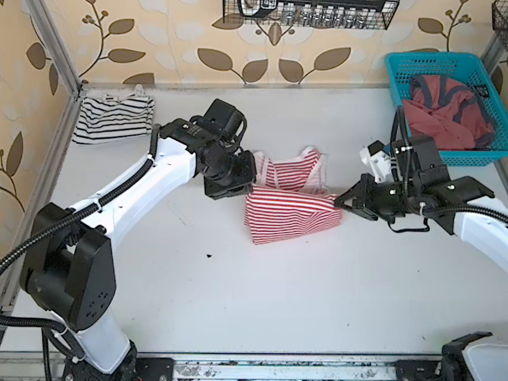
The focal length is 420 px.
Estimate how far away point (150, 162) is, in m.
0.547
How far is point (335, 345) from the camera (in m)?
0.797
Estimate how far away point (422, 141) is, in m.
0.660
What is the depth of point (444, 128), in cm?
104.8
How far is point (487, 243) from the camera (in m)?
0.544
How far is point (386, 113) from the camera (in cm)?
117.7
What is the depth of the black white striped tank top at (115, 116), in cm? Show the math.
Opposite edges: (77, 121), (153, 111)
True size ≈ 19.8 cm
Size in the image = √((153 - 77)² + (121 - 111)²) = 77 px
Distance from the camera = focal length × true size / size in the image = 420 × 19.8 / 77 = 108.0 cm
